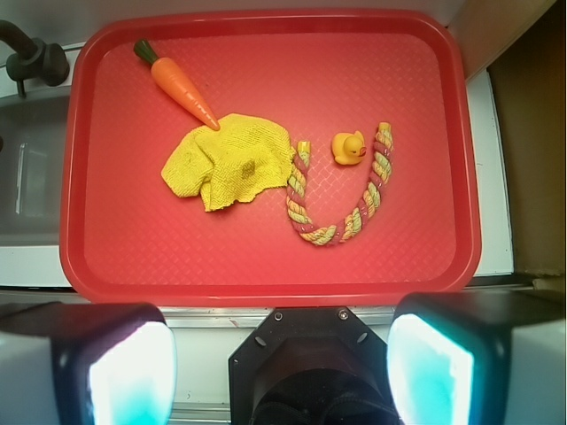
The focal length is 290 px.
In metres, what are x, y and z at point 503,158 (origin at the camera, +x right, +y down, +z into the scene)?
(0.242, -0.060, 0.284)

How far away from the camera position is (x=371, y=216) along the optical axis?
276 mm

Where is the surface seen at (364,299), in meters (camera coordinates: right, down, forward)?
(0.087, 0.075, 0.264)

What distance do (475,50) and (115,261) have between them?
0.41 m

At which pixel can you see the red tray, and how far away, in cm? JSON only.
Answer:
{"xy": [267, 265], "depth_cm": 28.0}

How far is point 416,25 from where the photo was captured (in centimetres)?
28.8

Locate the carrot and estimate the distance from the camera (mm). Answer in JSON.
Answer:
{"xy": [182, 89], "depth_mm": 285}

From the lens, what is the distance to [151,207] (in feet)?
0.95

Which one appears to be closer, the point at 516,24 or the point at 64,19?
the point at 516,24

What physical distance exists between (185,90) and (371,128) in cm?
18.8

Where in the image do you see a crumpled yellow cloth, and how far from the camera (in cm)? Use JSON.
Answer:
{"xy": [229, 163], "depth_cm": 27.0}

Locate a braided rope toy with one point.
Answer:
(354, 223)

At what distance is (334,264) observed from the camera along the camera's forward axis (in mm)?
278

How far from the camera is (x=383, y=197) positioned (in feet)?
0.92

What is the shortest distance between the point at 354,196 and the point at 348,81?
4.71 inches

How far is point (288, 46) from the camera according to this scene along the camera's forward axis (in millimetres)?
301

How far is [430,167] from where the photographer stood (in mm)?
283

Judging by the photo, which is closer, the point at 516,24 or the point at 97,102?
the point at 516,24

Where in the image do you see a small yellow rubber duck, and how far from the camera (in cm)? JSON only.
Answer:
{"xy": [347, 146], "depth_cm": 27.3}

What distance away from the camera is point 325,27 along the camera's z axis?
29.8cm

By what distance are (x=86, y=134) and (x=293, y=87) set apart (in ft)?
0.73
